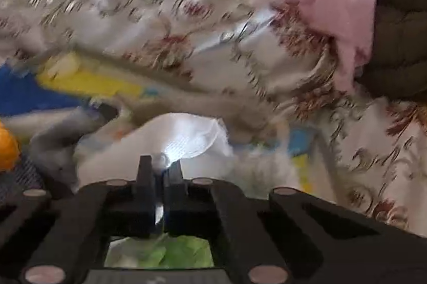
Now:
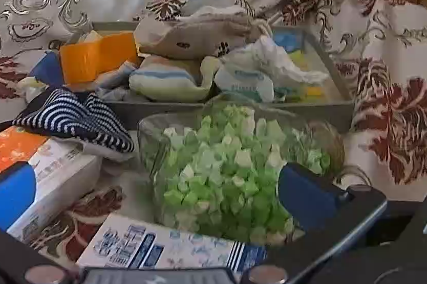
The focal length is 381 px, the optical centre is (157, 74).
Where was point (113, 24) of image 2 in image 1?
[98, 54]
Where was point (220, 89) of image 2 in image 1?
hidden
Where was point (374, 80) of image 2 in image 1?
hidden
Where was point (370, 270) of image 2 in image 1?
on the gripper
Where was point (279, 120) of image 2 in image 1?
out of view
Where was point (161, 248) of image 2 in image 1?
out of view
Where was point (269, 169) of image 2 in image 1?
out of view
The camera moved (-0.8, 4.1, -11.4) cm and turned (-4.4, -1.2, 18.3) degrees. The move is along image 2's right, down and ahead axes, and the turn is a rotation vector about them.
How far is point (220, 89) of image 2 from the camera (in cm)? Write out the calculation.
Same point in image 1: hidden, so can't triangulate
Depth: about 38.8 cm
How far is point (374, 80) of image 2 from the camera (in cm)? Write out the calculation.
Same point in image 1: hidden, so can't triangulate
Depth: about 37.3 cm
